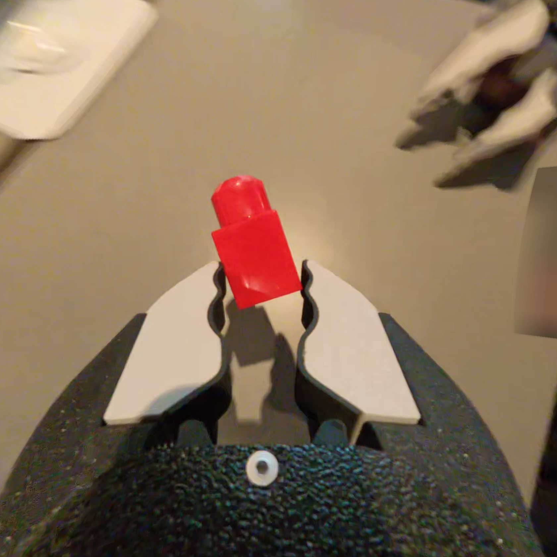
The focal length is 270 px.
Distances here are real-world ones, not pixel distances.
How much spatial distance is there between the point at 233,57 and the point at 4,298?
361mm

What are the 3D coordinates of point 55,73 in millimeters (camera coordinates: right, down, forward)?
(-256, -233, 303)

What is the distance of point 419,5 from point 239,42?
0.236 meters

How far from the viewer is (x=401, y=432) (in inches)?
2.37

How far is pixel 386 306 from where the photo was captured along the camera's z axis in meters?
0.261

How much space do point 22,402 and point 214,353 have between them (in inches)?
10.36

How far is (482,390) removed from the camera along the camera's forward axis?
247 mm

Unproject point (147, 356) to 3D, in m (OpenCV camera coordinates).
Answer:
(-0.038, 0.023, 0.074)

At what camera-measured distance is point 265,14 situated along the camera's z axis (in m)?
0.349

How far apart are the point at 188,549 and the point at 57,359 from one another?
0.268 meters

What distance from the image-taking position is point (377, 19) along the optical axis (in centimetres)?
35.5

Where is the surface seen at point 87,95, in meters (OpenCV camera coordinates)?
(-0.216, -0.206, 0.300)

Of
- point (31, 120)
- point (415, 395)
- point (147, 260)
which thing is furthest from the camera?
point (31, 120)

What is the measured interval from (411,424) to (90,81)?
1.412 feet

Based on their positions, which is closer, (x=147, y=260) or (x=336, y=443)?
(x=336, y=443)

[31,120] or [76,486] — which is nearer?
[76,486]

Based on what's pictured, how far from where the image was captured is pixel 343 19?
0.353m

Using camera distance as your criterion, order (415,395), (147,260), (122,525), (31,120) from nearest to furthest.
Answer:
(122,525)
(415,395)
(147,260)
(31,120)

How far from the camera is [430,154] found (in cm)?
30.8

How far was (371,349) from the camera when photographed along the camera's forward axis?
0.267 feet

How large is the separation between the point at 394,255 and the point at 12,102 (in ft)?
1.466

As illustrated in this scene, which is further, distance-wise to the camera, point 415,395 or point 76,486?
point 415,395

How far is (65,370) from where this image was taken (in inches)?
8.91
